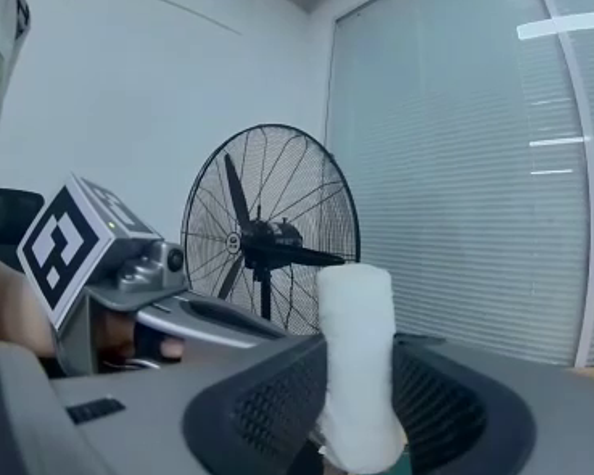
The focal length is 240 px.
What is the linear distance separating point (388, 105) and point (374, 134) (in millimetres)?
144

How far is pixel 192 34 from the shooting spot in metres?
1.049

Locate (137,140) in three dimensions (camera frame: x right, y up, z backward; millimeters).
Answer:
(-723, 402, -986)

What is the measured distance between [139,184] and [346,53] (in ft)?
4.014

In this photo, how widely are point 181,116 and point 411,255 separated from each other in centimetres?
119.5

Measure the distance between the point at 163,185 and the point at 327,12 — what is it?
4.941ft

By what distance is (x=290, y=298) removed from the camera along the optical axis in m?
0.854

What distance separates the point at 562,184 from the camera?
1.347ft

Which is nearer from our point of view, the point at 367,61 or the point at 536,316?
the point at 536,316

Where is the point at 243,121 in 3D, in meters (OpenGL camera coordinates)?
(-0.300, 0.602, -1.226)

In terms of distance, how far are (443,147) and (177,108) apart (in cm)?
118.5

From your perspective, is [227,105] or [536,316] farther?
[227,105]

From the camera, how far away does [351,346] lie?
10.6 cm

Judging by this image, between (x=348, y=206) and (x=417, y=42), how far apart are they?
865mm

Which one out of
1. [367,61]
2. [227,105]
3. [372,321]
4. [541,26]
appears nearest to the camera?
[372,321]

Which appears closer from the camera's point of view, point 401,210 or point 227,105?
point 401,210

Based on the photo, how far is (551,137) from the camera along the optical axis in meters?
0.422

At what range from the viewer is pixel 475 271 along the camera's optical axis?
632 millimetres

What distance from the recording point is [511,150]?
52.8 centimetres

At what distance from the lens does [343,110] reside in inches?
43.87

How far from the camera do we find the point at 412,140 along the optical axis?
31.93 inches

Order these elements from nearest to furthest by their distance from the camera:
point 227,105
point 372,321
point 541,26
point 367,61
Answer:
1. point 372,321
2. point 541,26
3. point 367,61
4. point 227,105

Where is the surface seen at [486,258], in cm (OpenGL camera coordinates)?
(57.9, -7.8, -60.4)
